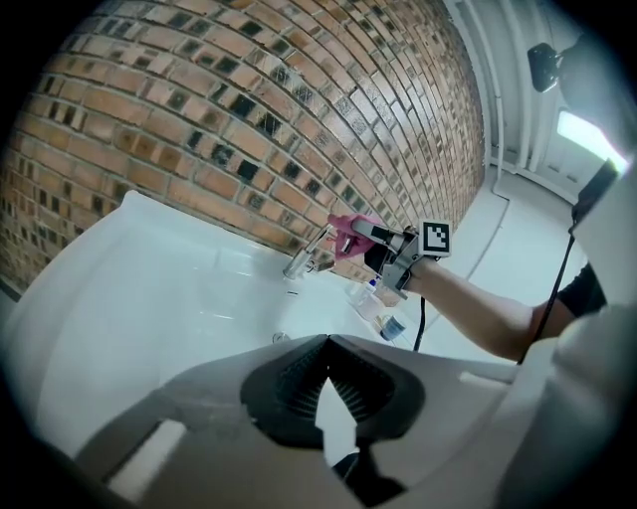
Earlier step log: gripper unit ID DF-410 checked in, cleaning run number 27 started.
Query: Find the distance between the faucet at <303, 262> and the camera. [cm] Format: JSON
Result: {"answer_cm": 47.1}
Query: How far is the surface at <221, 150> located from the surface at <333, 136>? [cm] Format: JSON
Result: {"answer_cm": 29.9}
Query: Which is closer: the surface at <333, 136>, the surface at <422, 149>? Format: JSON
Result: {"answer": "surface at <333, 136>"}
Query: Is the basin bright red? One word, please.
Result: No
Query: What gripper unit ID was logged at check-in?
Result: DF-410
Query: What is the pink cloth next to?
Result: The pink cloth is next to the metal faucet at the basin.
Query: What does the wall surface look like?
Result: It has a mosaic of tan, brown and black rectangular tiles with light grout lines.
